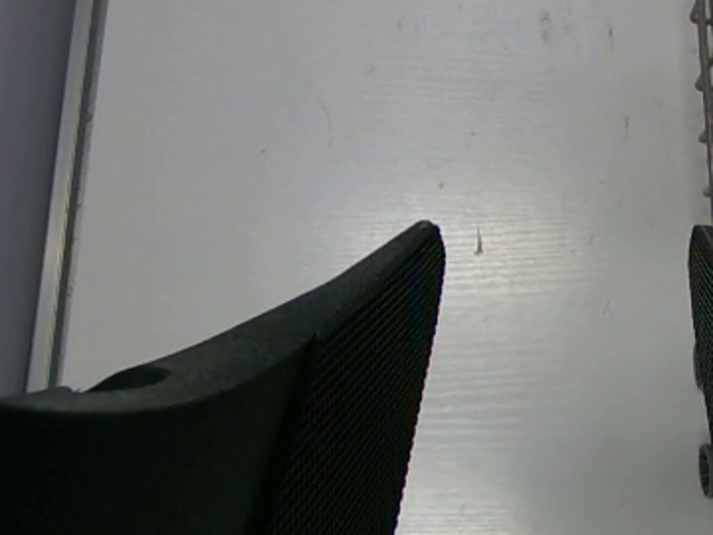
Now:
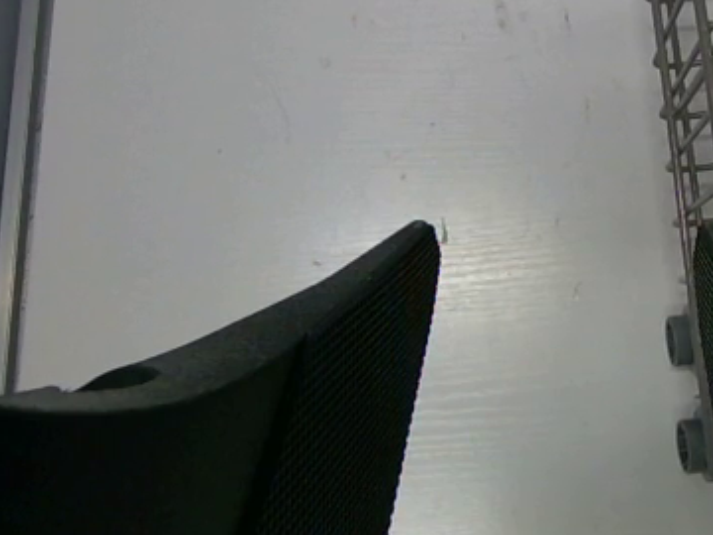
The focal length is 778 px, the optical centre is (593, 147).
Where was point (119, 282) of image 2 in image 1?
[161, 275]
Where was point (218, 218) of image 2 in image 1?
[259, 217]
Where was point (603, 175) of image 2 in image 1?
[639, 193]
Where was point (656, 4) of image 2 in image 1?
[702, 26]
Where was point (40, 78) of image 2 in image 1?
[92, 69]
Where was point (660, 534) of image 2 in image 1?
out of view
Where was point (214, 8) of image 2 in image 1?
[263, 8]
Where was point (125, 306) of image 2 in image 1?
[166, 298]
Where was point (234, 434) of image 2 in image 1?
on the gripper
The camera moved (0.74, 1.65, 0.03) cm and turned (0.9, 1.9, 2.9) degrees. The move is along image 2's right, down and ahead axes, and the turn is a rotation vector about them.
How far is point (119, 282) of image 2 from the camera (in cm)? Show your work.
In image 1: (161, 275)
Lens distortion: small
With the camera's turn undone = (161, 275) rotated by (-0.9, -1.9, -2.9) degrees = (133, 313)
Shift in y = 313 − 282 = 31 px
Pixels from centre = 313 − 147 = 166 px
Depth = (focal length × move down − pixels from centre × move ahead) ÷ shift = (778 × 1.65 − 166 × 0.03) ÷ 31 = (1283.7 − 4.98) ÷ 31 = 1278.72 ÷ 31 = 41.2 cm
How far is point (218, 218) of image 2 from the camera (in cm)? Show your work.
In image 1: (259, 217)
Lens distortion: small
With the camera's turn undone = (259, 217) rotated by (-0.9, -1.9, -2.9) degrees = (232, 248)
Shift in y = 248 − 218 = 30 px
Pixels from centre = 248 − 147 = 101 px
Depth = (focal length × move down − pixels from centre × move ahead) ÷ shift = (778 × 1.65 − 101 × 0.03) ÷ 30 = (1283.7 − 3.03) ÷ 30 = 1280.67 ÷ 30 = 42.7 cm
